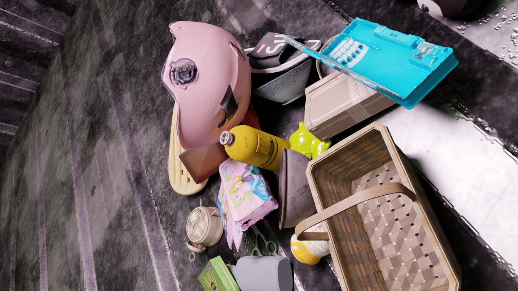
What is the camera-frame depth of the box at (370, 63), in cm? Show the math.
Edge pixels: (282, 36), (414, 107)
Actual span parallel to the image plane ≈ 22.9 cm
Span in the image = √((414 - 282)² + (107 - 36)²) = 150 px
Focal length ≈ 370 px
Depth = focal length · actual span / span in the image = 370 · 22.9 / 150 = 56.5 cm
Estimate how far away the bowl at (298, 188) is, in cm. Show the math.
Edge pixels: (292, 149), (293, 227)
Actual span parallel to the image plane ≈ 13.8 cm
Span in the image = √((293 - 292)² + (227 - 149)²) = 78 px
Depth = focal length · actual span / span in the image = 370 · 13.8 / 78 = 65.5 cm
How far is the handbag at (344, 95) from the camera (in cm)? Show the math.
Edge pixels: (316, 60), (394, 103)
Actual span parallel to the image plane ≈ 16.4 cm
Span in the image = √((394 - 316)² + (103 - 60)²) = 89 px
Depth = focal length · actual span / span in the image = 370 · 16.4 / 89 = 68.2 cm
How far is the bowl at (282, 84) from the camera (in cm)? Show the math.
Edge pixels: (252, 91), (309, 73)
Actual span parallel to the image plane ≈ 12.3 cm
Span in the image = √((309 - 252)² + (91 - 73)²) = 60 px
Depth = focal length · actual span / span in the image = 370 · 12.3 / 60 = 75.8 cm
